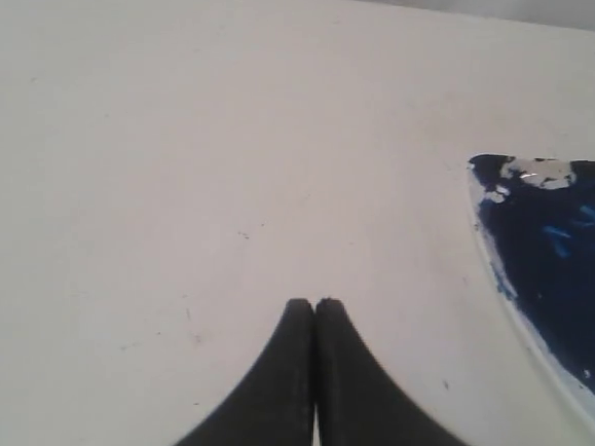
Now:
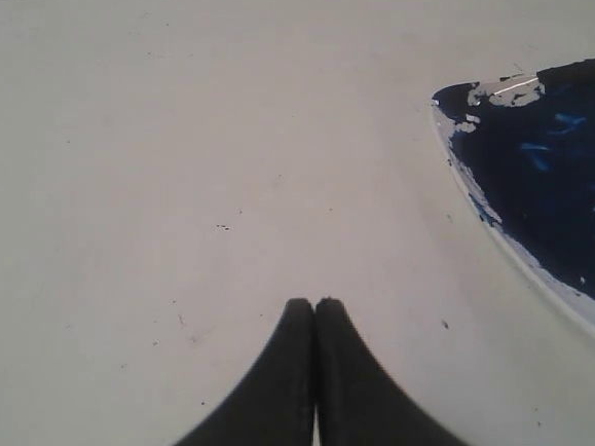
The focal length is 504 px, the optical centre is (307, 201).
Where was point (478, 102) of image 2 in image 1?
[510, 175]
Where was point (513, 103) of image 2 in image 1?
[542, 185]
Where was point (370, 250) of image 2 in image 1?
[384, 294]
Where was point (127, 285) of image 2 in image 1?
[139, 271]
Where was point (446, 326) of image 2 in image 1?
[446, 386]
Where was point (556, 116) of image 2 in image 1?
[582, 208]
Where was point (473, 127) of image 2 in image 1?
[501, 199]
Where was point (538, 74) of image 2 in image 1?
[572, 163]
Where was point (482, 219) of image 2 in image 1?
[499, 290]
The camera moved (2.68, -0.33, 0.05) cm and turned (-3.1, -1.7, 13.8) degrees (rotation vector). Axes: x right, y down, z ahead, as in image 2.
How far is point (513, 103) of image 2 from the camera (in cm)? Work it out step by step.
In image 1: (542, 185)
Lens distortion: small
With the camera's turn undone = (542, 185) rotated by (3.1, 1.7, -13.8) degrees = (548, 99)
Disparity in x = 548 - 513 = 35 px
Pixels from centre = 548 - 307 = 241 px
Depth = (focal length * move right - pixels from centre * move ahead) / disparity = (504 * 2.68 - 241 * 0.05) / 35 = (1350.72 - 12.05) / 35 = 1338.67 / 35 = 38.2 cm
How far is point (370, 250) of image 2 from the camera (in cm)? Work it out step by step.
In image 1: (384, 294)
Lens distortion: small
With the camera's turn undone = (384, 294) rotated by (3.1, 1.7, -13.8) degrees = (415, 244)
Disparity in x = 415 - 370 = 45 px
Pixels from centre = 415 - 307 = 108 px
Depth = (focal length * move right - pixels from centre * move ahead) / disparity = (504 * 2.68 - 108 * 0.05) / 45 = (1350.72 - 5.4) / 45 = 1345.32 / 45 = 29.9 cm
